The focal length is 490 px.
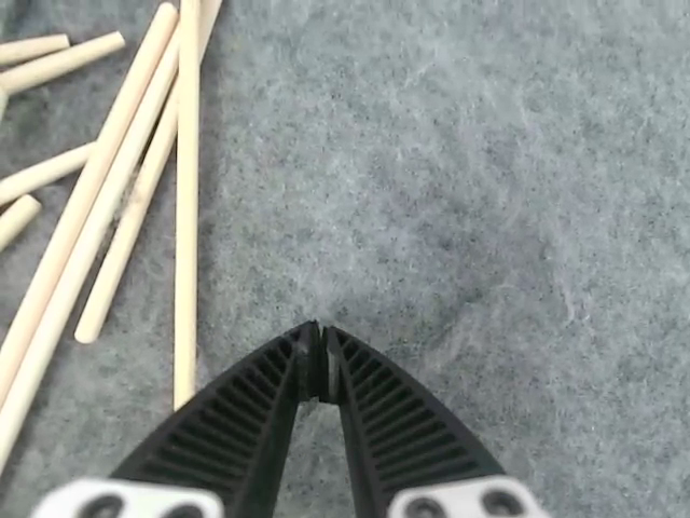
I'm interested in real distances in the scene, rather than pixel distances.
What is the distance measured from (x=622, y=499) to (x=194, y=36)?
0.216 metres

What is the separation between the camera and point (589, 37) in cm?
20.4

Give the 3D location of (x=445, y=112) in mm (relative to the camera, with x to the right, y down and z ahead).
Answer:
(39, -52, 181)

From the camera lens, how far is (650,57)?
0.699 ft

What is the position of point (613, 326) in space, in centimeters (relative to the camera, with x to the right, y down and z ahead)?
(10.5, 2.8, 18.9)

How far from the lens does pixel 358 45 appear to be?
174 millimetres

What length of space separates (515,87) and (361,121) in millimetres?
66

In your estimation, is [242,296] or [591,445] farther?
[591,445]

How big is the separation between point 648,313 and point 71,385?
8.05 inches

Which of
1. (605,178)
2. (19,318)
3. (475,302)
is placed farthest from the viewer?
(605,178)

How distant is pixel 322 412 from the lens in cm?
15.2

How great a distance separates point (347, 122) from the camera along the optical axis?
6.68 inches

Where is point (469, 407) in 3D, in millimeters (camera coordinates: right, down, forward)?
(44, 52, 168)

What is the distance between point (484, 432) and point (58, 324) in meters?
0.136

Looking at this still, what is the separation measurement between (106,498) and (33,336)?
72 millimetres

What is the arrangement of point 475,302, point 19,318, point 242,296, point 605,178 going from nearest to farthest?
point 19,318, point 242,296, point 475,302, point 605,178

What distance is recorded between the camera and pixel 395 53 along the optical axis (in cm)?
17.8

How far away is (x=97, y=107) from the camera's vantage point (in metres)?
0.145

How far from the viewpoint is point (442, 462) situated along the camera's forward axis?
3.31 inches

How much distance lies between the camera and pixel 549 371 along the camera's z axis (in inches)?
7.04

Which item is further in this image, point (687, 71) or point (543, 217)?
point (687, 71)

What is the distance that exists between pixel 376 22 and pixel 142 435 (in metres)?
0.155
